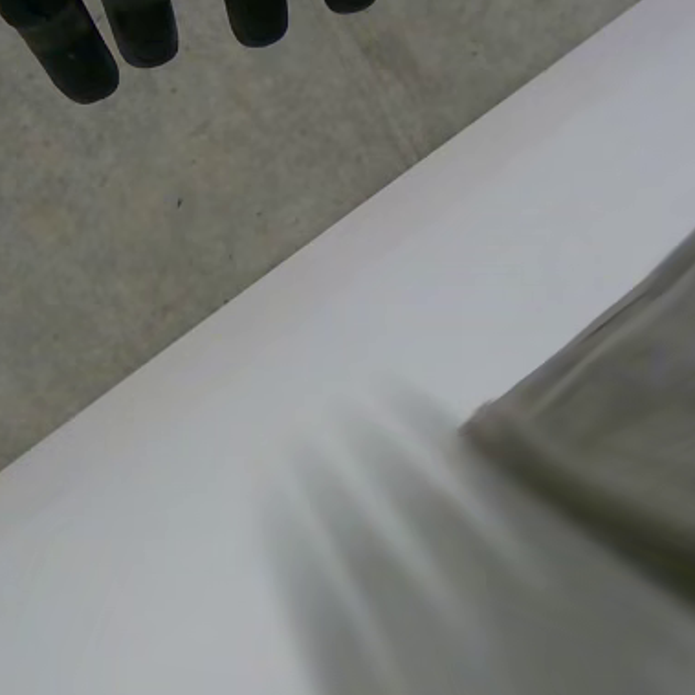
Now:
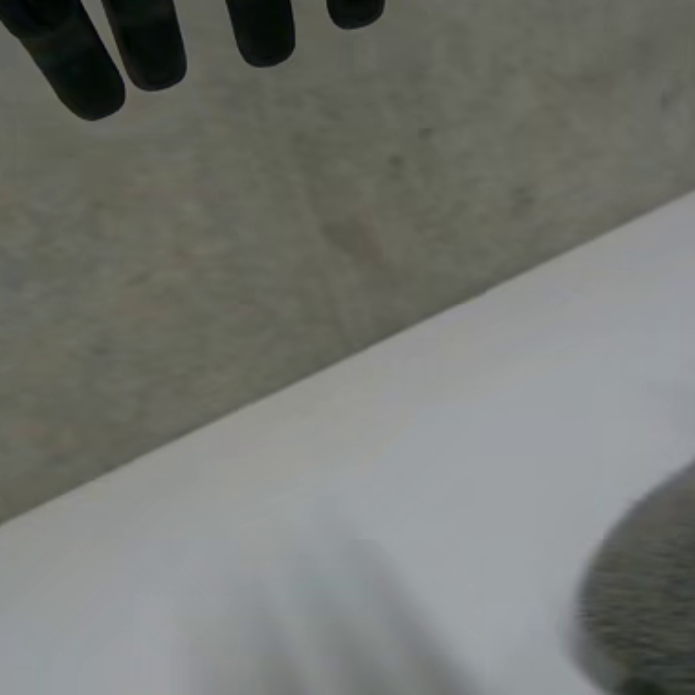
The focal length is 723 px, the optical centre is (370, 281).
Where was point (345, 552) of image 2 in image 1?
[468, 283]
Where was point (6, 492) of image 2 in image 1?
[128, 345]
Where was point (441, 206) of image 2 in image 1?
[467, 7]
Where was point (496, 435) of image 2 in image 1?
[576, 172]
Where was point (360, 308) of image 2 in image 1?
[409, 121]
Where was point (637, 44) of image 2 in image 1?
out of view
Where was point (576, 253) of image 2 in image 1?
[605, 30]
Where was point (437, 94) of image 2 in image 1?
out of view
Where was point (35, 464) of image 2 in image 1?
[148, 316]
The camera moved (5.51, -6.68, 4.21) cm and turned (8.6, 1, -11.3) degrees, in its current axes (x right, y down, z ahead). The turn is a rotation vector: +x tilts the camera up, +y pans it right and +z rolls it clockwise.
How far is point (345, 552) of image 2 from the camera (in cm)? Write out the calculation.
Match in image 1: (468, 283)
Lens distortion: small
Corrected for the turn = (468, 283) rotated by (-8.6, -1, 11.3) degrees = (443, 410)
Disparity in y = 410 − 552 = -142 px
Pixels from centre = 410 − 281 = 129 px
Depth = (focal length × move down − pixels from centre × move ahead) ÷ disparity = (723 × (-6.68) − 129 × 4.21) ÷ (-142) = (-4829.64 − 543.09) ÷ (-142) = -5372.73 ÷ (-142) = 37.8 cm
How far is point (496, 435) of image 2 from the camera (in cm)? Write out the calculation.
Match in image 1: (576, 172)
Lens distortion: small
Corrected for the turn = (576, 172) rotated by (-8.6, -1, 11.3) degrees = (568, 321)
Disparity in y = 321 − 435 = -114 px
Pixels from centre = 321 − 281 = 40 px
Depth = (focal length × move down − pixels from centre × move ahead) ÷ disparity = (723 × (-6.68) − 40 × 4.21) ÷ (-114) = (-4829.64 − 168.4) ÷ (-114) = -4998.04 ÷ (-114) = 43.8 cm
